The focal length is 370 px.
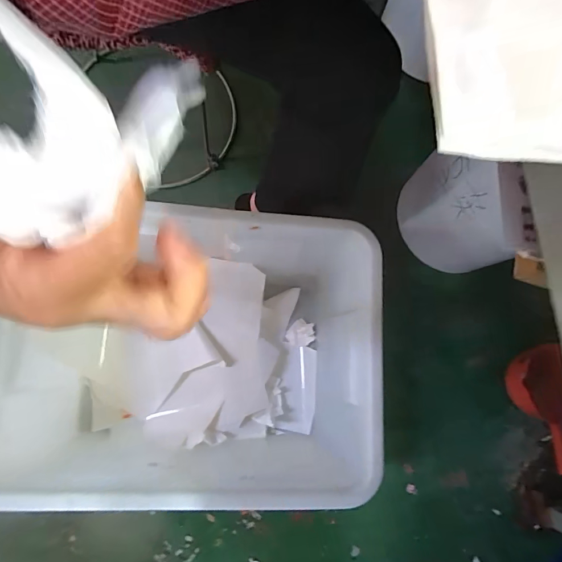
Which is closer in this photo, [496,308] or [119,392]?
[119,392]

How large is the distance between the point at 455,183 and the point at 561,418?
51.3 centimetres

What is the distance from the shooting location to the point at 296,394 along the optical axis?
0.788 meters

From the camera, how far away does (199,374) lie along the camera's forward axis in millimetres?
729

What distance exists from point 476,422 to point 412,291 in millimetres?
345

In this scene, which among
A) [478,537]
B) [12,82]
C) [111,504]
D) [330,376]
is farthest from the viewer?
[12,82]

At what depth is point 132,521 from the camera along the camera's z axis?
704mm

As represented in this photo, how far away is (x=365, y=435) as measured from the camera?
0.546 meters

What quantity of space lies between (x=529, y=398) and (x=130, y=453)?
32.83 inches

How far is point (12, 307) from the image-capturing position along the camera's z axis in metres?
0.144

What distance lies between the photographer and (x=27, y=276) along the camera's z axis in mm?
139

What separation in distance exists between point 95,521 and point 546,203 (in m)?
0.867

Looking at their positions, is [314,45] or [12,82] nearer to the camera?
[314,45]

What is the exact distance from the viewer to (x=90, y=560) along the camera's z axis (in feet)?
2.258

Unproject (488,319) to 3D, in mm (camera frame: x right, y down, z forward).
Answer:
(523, 103, 937)

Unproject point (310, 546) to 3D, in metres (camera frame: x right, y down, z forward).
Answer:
(0.061, 0.561, 0.741)

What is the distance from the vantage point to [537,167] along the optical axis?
0.687 ft

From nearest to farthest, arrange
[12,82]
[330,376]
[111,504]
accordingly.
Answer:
[111,504] → [330,376] → [12,82]

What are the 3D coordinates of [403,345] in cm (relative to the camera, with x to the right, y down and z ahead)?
(29.9, 16.2, 90.0)

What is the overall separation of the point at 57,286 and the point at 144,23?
0.809ft

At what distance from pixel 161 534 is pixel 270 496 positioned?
0.355m

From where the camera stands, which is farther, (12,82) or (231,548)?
(12,82)

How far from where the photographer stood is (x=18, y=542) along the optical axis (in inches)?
26.48
